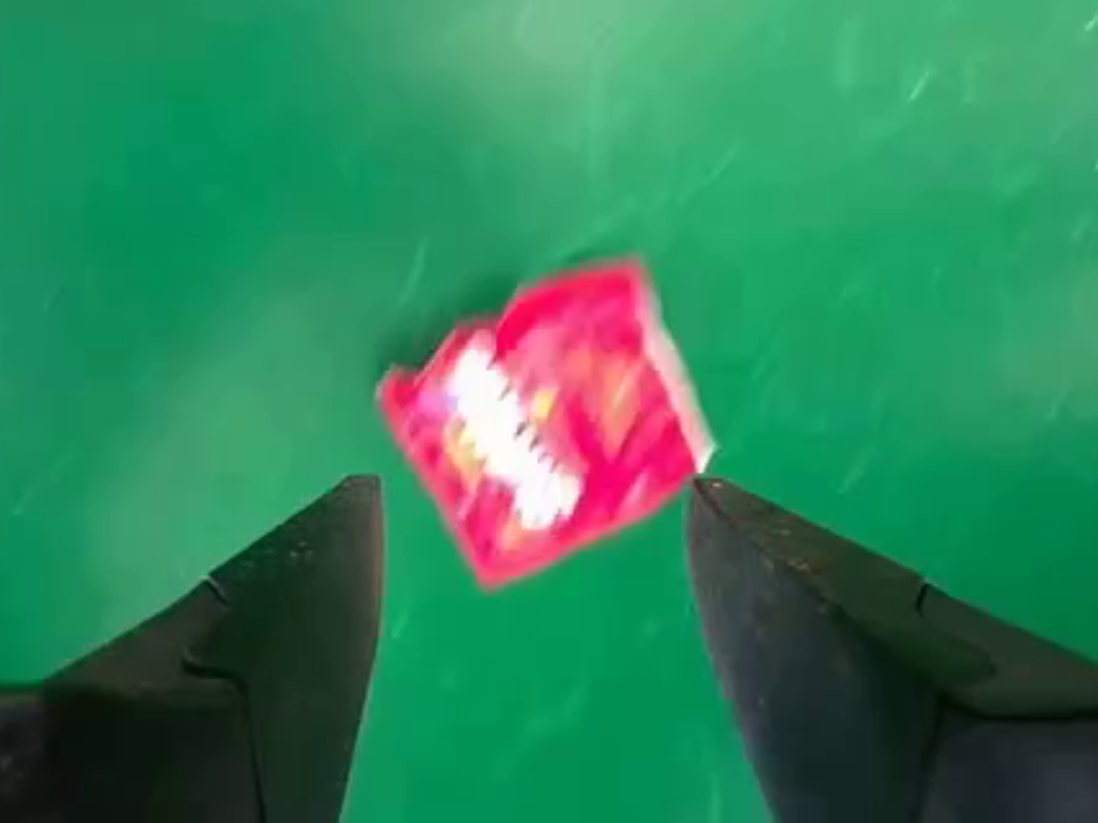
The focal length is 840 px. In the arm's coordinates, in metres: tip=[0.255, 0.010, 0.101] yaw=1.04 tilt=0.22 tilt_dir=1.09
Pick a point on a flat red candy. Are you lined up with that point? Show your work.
Flat red candy: at (549, 420)
Going straight down, the gripper lands at: (411, 308)
Offset right in the picture ≈ 0.034 m
Offset up in the picture ≈ -0.030 m
Picture right, in the arm's axes = (cos(yaw), sin(yaw)) = (cos(1.04), sin(1.04)) = (0.506, 0.862)
Picture up, in the arm's axes = (-sin(yaw), cos(yaw)) = (-0.862, 0.506)
Move = offset right · picture right + offset up · picture up = 0.034 · (0.506, 0.862) + (-0.030) · (-0.862, 0.506) = (0.043, 0.014) m
New position = tip + move = (0.255, 0.010) + (0.043, 0.014) = (0.298, 0.024) m
Distance to move = √(0.043² + 0.014²) = 0.045 m
Lined up (within 0.02 m)? 0.045 ≥ 0.02, so no
